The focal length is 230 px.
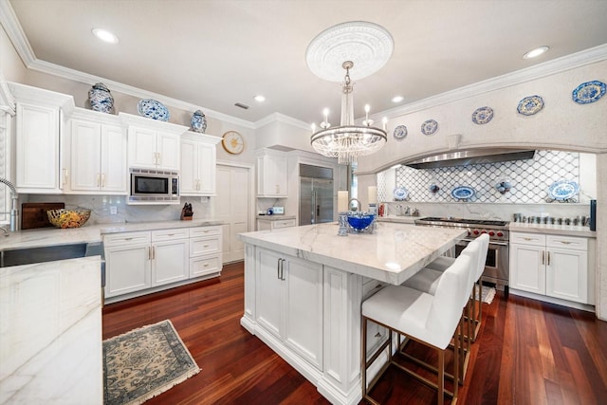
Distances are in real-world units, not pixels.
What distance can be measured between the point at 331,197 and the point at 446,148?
2848 millimetres

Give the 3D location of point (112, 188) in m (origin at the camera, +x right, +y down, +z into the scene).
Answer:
(-2.47, -0.18, 2.96)

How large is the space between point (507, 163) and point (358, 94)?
2545 mm

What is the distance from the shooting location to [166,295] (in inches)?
117

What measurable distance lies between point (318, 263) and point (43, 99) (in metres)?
3.18

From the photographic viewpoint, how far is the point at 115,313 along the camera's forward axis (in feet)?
8.17

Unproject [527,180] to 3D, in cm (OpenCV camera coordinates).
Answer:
(329, -32, 336)

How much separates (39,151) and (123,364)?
2.27 m

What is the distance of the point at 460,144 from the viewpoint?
10.8 feet

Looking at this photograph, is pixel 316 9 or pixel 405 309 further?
pixel 316 9

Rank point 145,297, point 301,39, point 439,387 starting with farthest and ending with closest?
point 145,297
point 301,39
point 439,387

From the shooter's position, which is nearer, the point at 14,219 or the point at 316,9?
the point at 316,9

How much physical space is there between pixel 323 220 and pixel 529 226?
11.7 ft

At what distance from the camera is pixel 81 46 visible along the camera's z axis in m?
2.39

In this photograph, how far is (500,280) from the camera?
304 cm

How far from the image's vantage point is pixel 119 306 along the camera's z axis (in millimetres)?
2650

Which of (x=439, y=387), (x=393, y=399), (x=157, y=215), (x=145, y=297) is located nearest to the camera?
(x=439, y=387)

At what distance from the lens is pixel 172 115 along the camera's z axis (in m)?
3.70

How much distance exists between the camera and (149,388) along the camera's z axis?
59.9 inches

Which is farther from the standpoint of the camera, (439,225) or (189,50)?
(439,225)

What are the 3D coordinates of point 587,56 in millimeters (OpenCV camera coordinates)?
(3018, -1552, 2436)

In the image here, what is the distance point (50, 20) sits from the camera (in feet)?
6.69

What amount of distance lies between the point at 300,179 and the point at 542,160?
3.88 meters
